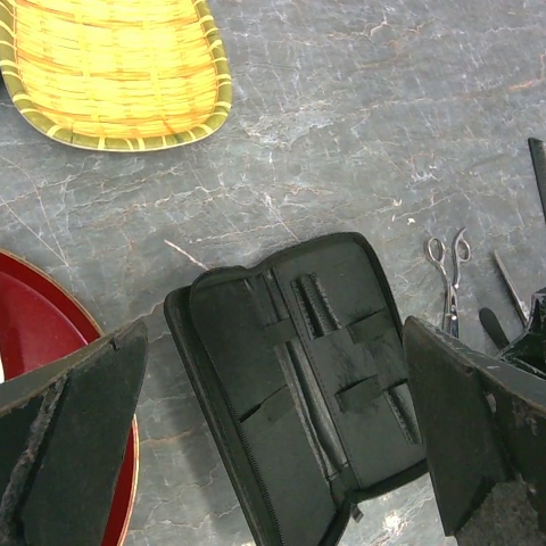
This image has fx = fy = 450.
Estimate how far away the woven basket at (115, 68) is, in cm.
33.0
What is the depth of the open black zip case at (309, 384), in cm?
37.4
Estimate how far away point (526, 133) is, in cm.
57.8
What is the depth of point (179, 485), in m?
0.326
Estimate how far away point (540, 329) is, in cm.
38.8
